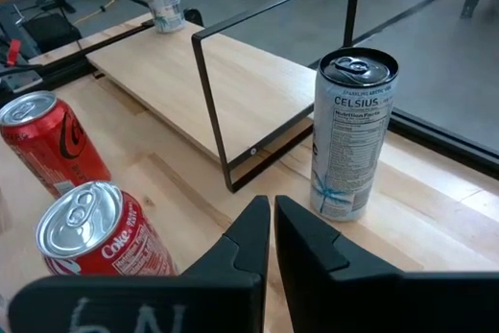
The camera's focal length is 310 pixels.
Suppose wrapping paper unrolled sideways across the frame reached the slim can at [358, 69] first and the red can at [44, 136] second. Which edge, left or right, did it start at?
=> Right.
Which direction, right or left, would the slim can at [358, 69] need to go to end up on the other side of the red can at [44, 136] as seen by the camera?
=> Left.
